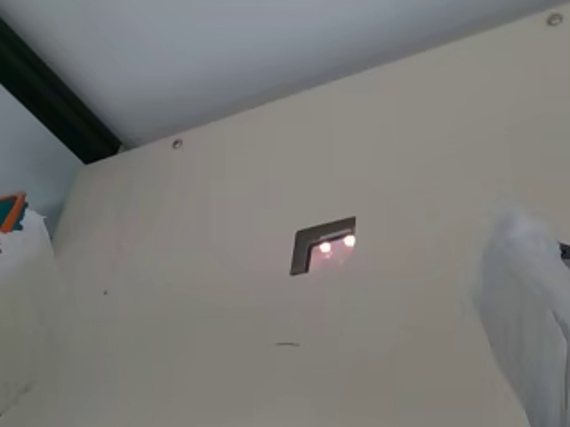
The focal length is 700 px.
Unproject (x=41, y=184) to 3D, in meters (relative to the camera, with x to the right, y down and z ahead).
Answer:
(-0.356, -0.041, 1.048)

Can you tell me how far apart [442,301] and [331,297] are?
0.328 ft

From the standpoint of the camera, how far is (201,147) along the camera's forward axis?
823mm

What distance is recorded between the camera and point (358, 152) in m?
0.68

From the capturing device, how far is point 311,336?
1.879 feet

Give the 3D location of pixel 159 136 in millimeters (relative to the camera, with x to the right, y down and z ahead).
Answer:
(-166, -101, 952)

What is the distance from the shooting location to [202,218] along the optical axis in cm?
74.2

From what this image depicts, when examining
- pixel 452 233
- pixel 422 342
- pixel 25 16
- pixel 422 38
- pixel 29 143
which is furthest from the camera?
pixel 29 143

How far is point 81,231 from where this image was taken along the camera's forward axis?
850 millimetres

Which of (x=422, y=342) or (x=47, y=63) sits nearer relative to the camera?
(x=422, y=342)

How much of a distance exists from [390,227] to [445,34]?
0.889 feet

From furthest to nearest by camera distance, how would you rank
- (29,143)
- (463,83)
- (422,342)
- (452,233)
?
1. (29,143)
2. (463,83)
3. (452,233)
4. (422,342)

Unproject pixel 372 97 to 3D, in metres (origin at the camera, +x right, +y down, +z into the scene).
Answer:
(0.088, -0.116, 0.714)

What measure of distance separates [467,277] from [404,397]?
10.5 centimetres

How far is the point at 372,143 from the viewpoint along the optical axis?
0.67 meters

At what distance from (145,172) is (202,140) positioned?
0.271 feet

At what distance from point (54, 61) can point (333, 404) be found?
1.920 ft

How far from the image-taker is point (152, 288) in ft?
2.35

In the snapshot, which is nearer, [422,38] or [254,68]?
[422,38]

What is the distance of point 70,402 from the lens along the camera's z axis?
67.8cm

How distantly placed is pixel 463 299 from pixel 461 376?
6.3 cm

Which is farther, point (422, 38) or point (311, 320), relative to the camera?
point (422, 38)

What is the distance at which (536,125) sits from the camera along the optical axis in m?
0.58
